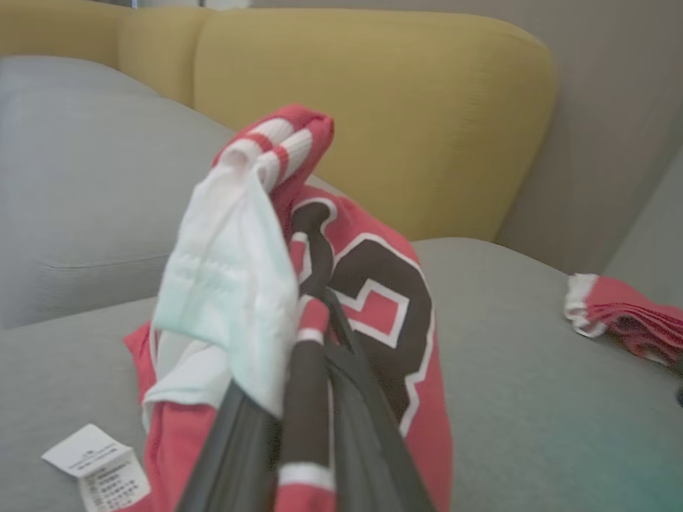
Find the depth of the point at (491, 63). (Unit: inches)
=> 23.1 inches
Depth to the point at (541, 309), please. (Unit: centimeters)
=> 39.4 centimeters
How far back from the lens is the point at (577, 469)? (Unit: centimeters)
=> 21.4 centimeters
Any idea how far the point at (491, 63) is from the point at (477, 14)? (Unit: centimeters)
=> 37.7 centimeters
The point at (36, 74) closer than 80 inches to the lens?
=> Yes
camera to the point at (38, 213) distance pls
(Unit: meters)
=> 0.397 meters
